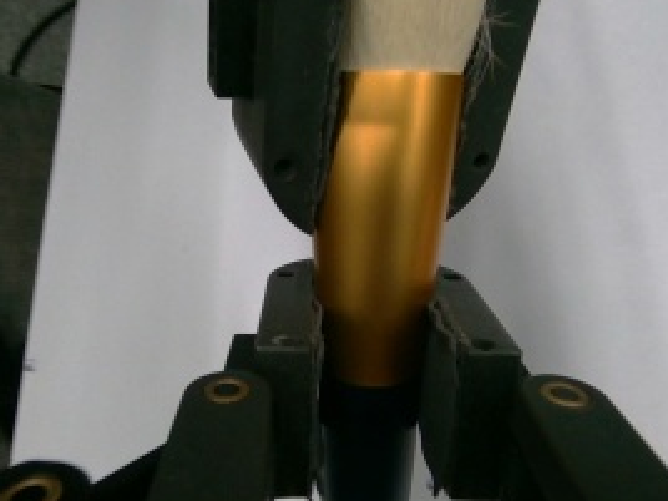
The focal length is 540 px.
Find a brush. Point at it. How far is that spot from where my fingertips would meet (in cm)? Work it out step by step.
Where the fingertips would meet: at (351, 295), depth: about 11.2 cm
Brush: at (417, 3), depth: about 6.1 cm
Forward = object depth - fingertip depth = 6.1 - 11.2 = -5.1 cm
Right of the fingertips: about 0.4 cm
Down from the fingertips: about -3.6 cm
Distance = sqrt(forward^2 + right^2 + down^2) = sqrt((-5.1)^2 + 0.4^2 + (-3.6)^2) = 6.3 cm
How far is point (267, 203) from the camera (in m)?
0.193
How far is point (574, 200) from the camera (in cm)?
21.1
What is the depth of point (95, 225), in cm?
18.1
